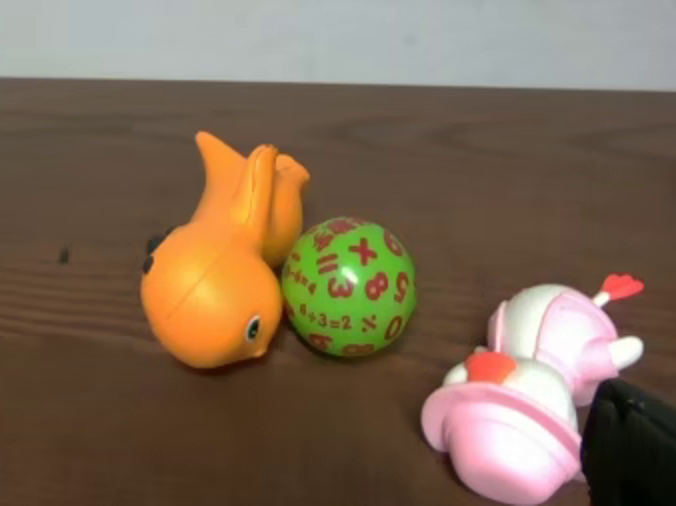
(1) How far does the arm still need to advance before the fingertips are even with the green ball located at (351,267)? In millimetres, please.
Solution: Around 179mm.
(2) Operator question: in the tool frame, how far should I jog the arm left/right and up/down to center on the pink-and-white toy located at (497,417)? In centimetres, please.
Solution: 8.8cm right, 11.4cm down.
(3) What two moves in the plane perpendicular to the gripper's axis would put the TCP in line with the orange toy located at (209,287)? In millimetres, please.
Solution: 25mm left, 99mm down.
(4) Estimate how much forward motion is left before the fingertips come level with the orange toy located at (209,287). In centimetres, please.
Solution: Around 17.4cm.
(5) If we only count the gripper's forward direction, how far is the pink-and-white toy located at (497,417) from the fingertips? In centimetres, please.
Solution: Around 11.1cm.
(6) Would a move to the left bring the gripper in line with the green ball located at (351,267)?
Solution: No.
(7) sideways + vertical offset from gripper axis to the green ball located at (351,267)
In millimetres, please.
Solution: 39mm right, 92mm down.
